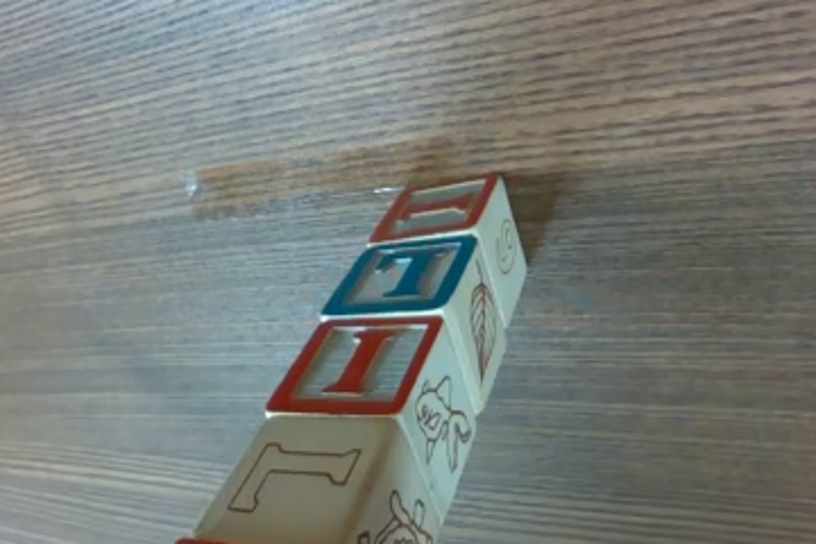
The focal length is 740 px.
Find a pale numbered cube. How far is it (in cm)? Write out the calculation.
Location: (461, 207)
Edges: (404, 191), (524, 264)
Span in pixels = sqrt((524 - 404)^2 + (264 - 191)^2) = 140 px
Real span ≈ 3.8 cm
Distance from the camera = focal length * real span / span in pixels = 740 * 3.8 / 140 = 20.1 cm
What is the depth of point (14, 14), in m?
0.217
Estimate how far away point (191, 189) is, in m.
0.234
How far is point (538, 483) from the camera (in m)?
0.259
